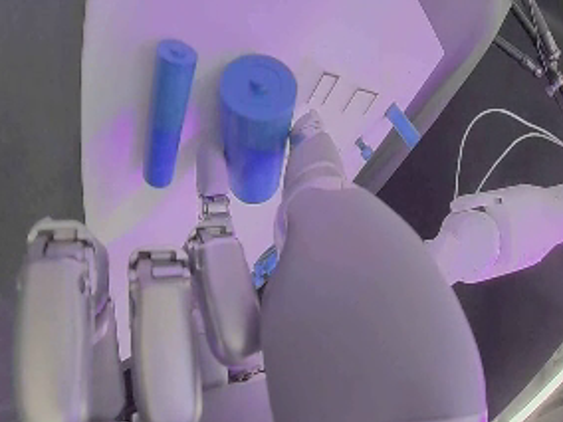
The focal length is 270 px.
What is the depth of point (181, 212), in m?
0.162
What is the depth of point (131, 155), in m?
0.105
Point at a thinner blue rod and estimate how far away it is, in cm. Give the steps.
Location: (169, 107)
Edge pixels: (158, 187), (178, 42)
Size in pixels = sqrt((178 - 158)**2 + (187 - 42)**2) = 146 px
True size ~ 4.9 cm
Distance = focal length * true size / size in pixels = 270 * 4.9 / 146 = 9.1 cm
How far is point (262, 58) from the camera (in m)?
0.109
